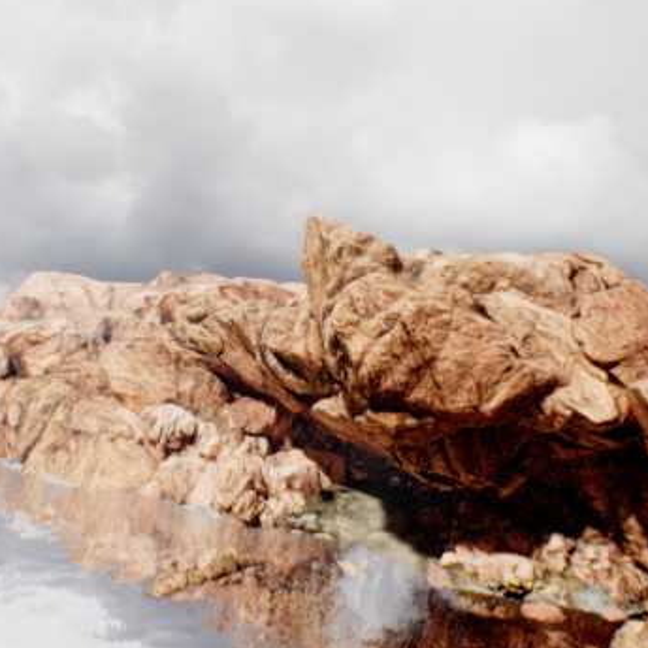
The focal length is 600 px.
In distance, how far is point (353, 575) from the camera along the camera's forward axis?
76020mm

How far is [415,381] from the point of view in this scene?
6960 cm

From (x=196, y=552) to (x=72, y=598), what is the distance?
65.7 feet

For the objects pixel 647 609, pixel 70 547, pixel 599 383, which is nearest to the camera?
pixel 70 547

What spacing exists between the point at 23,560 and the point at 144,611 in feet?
54.0

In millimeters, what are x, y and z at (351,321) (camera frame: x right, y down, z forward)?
(2653, -541, 71389)

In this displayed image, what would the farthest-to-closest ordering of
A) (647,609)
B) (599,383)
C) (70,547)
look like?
1. (647,609)
2. (599,383)
3. (70,547)

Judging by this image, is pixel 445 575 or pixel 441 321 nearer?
pixel 441 321

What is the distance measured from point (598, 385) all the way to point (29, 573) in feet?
213

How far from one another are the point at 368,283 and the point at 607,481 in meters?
40.9

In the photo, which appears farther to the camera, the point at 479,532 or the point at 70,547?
the point at 479,532

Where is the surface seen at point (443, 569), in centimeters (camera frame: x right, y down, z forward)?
(1375, 2969, 8069)

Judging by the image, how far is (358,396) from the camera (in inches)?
2900

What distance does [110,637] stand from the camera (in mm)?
50097

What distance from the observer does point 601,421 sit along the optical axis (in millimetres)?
74173

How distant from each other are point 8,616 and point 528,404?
5650 cm

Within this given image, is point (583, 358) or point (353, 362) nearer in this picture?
point (353, 362)

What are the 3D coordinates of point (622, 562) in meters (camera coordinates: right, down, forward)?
(35.43, 28.57, 83.98)

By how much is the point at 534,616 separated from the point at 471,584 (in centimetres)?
801

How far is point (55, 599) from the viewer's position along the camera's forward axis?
54.8 m

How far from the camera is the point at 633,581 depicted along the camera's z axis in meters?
82.4

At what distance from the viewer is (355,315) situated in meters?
71.6

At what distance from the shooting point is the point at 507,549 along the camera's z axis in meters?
83.7
